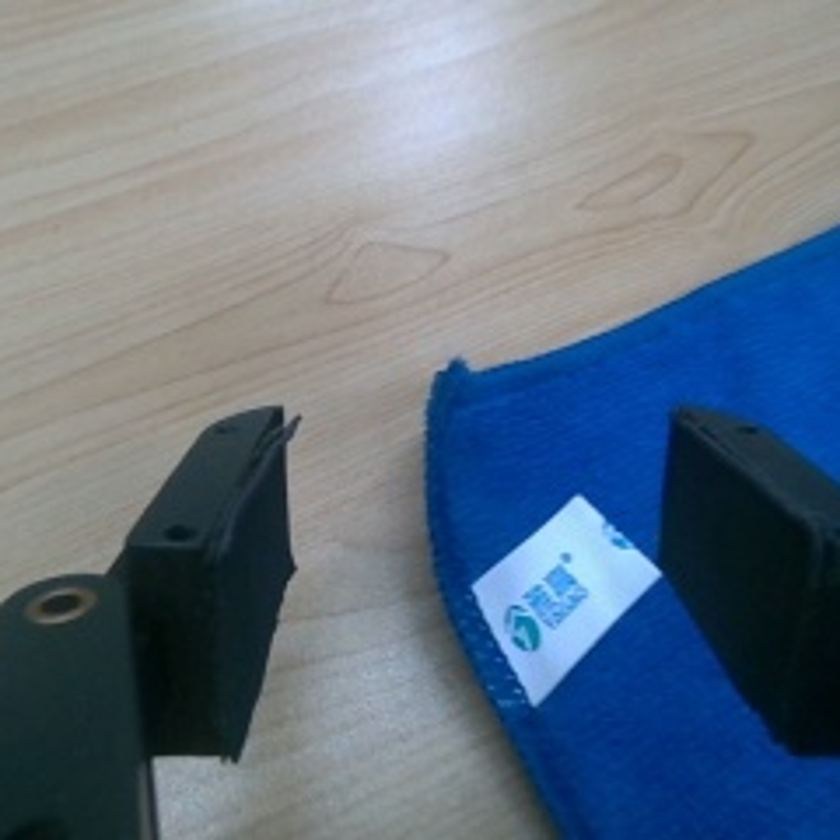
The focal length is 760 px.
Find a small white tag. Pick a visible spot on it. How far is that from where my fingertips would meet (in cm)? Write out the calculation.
Where the fingertips would meet: pixel (461, 470), depth ≈ 11.4 cm
Small white tag: pixel (568, 582), depth ≈ 13.6 cm
Ahead = object depth − fingertip depth = 13.6 − 11.4 = 2.2 cm
Right of the fingertips ≈ 2.1 cm
Down from the fingertips ≈ 2.2 cm
Straight-line distance = √(ahead² + right² + down²) = √(2.2² + 2.1² + 2.2²) = 3.8 cm
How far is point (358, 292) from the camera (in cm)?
17.0
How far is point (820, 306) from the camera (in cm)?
17.5
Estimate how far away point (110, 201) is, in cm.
17.9
